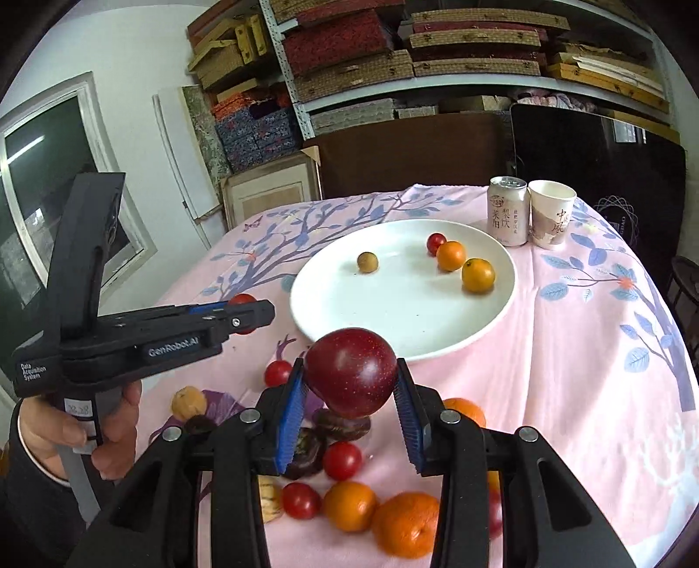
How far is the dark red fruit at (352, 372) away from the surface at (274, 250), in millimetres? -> Just about 439mm.
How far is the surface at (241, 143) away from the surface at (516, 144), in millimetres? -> Just about 1408mm.
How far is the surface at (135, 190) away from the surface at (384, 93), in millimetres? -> Just about 1257mm.
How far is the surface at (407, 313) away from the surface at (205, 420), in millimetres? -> Just about 233mm.
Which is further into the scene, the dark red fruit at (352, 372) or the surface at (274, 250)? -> I think the surface at (274, 250).
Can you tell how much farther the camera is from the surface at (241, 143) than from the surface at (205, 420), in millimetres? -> Approximately 1083mm.
